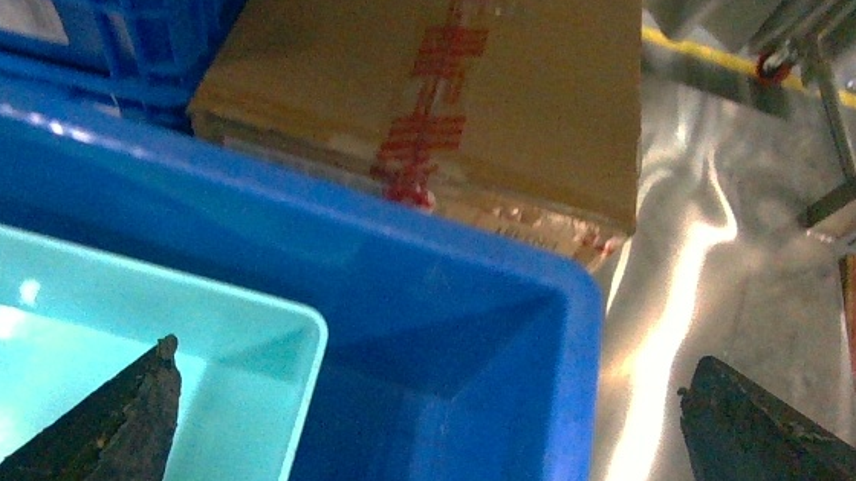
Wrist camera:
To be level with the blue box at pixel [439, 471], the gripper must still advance 16.5 centimetres.
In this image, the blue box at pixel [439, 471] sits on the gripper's right.
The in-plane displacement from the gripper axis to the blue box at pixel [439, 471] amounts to 2.5 centimetres right and 23.6 centimetres down.
